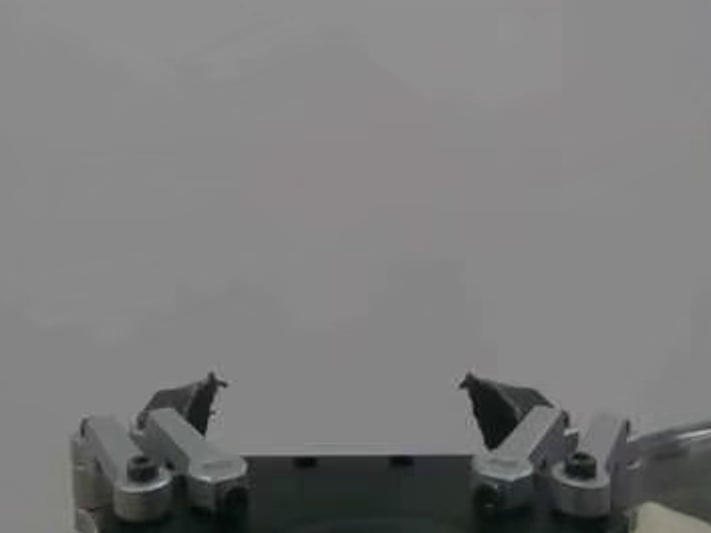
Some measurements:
(1) Estimate how far from the lens the point at (436, 186) is. I need it in mm. Answer in a sentence.
Solution: It's about 556 mm away.
(2) Could you tell me how far apart the point at (71, 41) and the point at (109, 332) really are, in mm? Answer in a sentence.
Solution: My estimate is 241 mm.
(3) At what distance from the camera does the point at (681, 322) appear, in mm? Answer in a sentence.
Solution: That's 589 mm.
(4) What's the z-distance of the point at (109, 332) from the camera, in mm? Tell me briefly.
Solution: 541 mm, roughly.
(5) Estimate depth: the point at (637, 127). I need it in mm. Answer in a sentence.
Solution: I'd say 567 mm.
(6) What's the camera depth reading for the point at (532, 363), in mm? Tell me briefly.
Solution: Roughly 582 mm.
(7) Checking: how far is the point at (436, 186) from the point at (532, 363), in mm? Tell me briefly.
Solution: Best guess: 173 mm.
(8) How far is it from the point at (637, 127) over to the point at (492, 119), in mm? Tell me briefly.
Solution: Around 124 mm, point to point.
